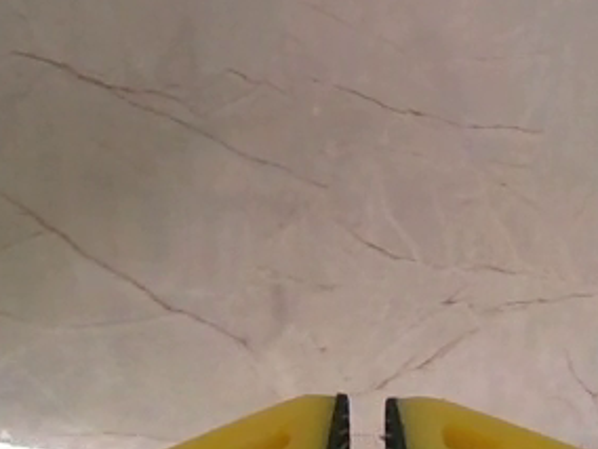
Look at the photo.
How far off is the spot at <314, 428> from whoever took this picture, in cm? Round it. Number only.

8

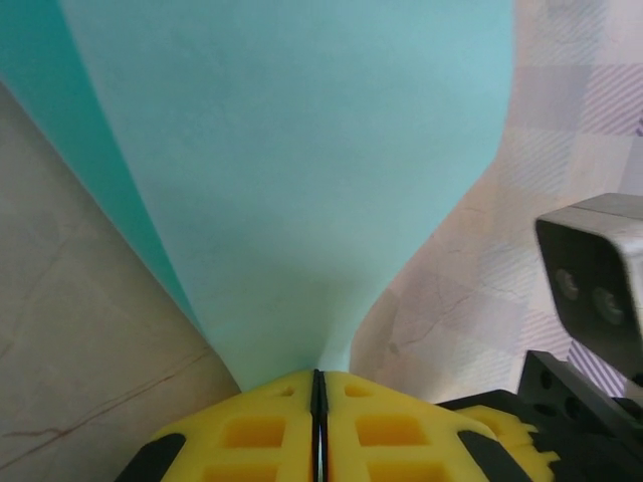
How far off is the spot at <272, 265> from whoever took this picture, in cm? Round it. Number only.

7

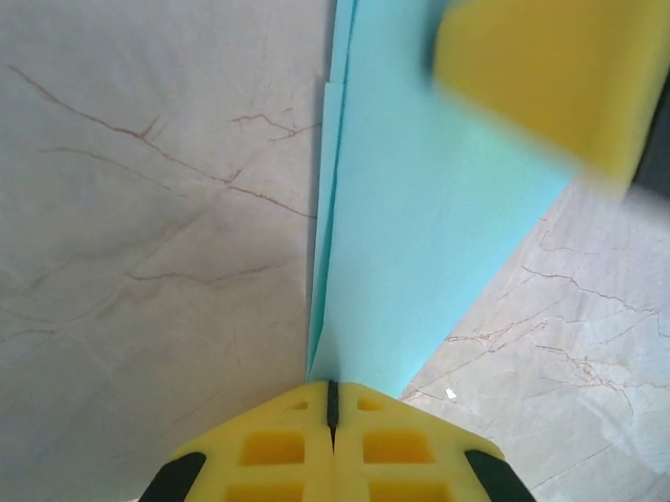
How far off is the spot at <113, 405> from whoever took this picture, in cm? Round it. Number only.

7

